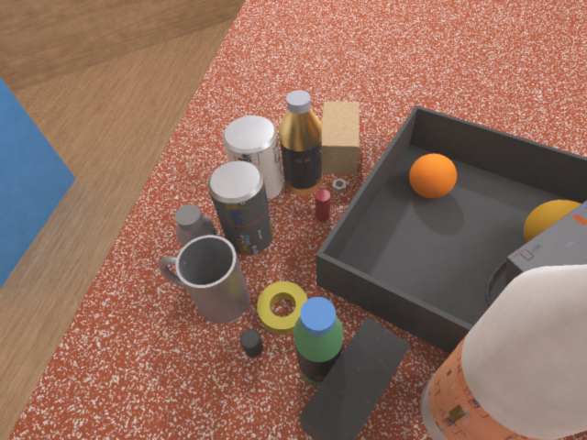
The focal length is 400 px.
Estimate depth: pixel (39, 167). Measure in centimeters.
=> 169.6 centimetres
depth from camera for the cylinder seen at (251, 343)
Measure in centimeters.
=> 43.8 centimetres
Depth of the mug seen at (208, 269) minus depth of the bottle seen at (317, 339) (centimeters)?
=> 15.0 centimetres
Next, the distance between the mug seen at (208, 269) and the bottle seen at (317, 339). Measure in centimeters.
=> 20.1 centimetres
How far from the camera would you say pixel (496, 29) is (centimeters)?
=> 83.6 centimetres
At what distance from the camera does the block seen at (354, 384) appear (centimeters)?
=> 36.7 centimetres
